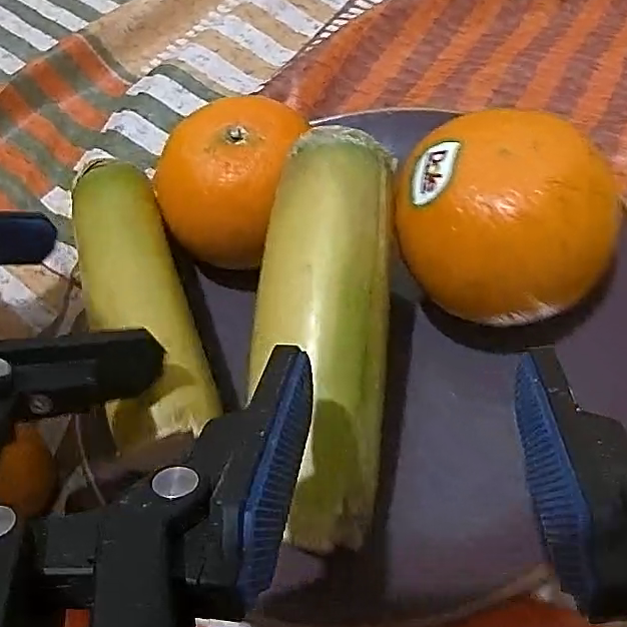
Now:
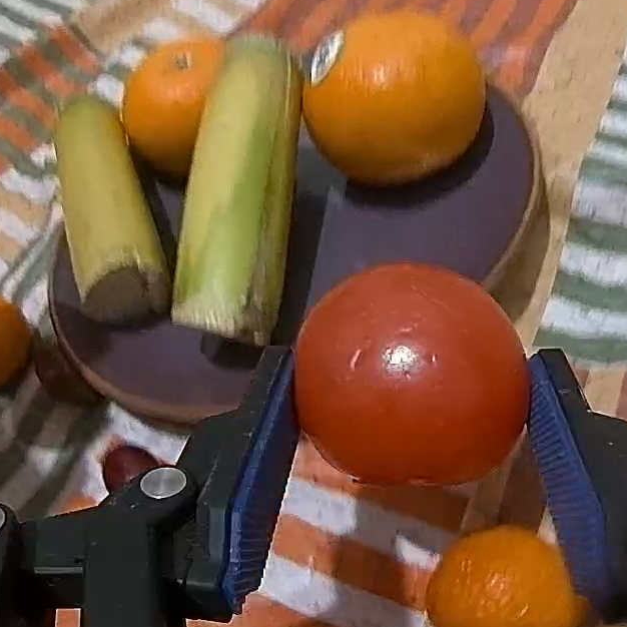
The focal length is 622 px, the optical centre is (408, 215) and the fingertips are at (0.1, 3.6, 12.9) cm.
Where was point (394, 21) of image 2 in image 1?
[519, 130]
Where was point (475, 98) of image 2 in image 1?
[609, 240]
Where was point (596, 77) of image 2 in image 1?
out of view
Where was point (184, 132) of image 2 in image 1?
[239, 231]
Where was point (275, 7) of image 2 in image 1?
[339, 44]
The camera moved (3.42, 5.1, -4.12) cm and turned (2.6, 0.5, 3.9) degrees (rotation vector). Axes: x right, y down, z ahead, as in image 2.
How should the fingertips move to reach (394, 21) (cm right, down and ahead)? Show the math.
Match in image 1: (519, 130)
Lens distortion: small
Without the rotation = (519, 130) rotated by (-2.6, -0.5, -3.9) degrees = (508, 152)
Disparity in y = 152 - 21 = 131 px
Pixels from centre = 152 - 215 = -63 px
Depth = (focal length × move down - pixels from centre × move ahead) / disparity = (622 × 5.1 - (-63) × (-4.12)) / 131 = (3172.2 - 259.56) / 131 = 2912.64 / 131 = 22.2 cm
Right of the camera ≈ -0.5 cm
Down from the camera ≈ -7.2 cm
From the fingertips = (right, down, depth) - fingertips = (-0.5, -7.2, 22.2) - (0.1, 3.6, 12.9) = (-0.6, -10.8, 9.3) cm
Between the fingers? no
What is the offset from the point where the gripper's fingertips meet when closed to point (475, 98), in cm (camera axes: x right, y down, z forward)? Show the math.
Match in image 1: (609, 240)
Lens distortion: small
Without the rotation = (609, 240) rotated by (-2.6, -0.5, -3.9) degrees = (606, 255)
Disparity in y = 255 - 98 = 157 px
Pixels from centre = 255 - 215 = 40 px
Depth = (focal length × move down - pixels from centre × move ahead) / disparity = (622 × 5.1 - 40 × (-4.12)) / 157 = (3172.2 - (-164.8)) / 157 = 3337 / 157 = 21.3 cm
Right of the camera = (x - centre x) × depth / focal length = (475 - 408) × 21.3 / 622 = 2.3 cm
Down from the camera = (y - centre y) × depth / focal length = (98 - 215) × 21.3 / 622 = -4.0 cm
From the fingertips = (right, down, depth) - fingertips = (2.3, -4.0, 21.3) - (0.1, 3.6, 12.9) = (2.2, -7.6, 8.4) cm
Between the fingers? no
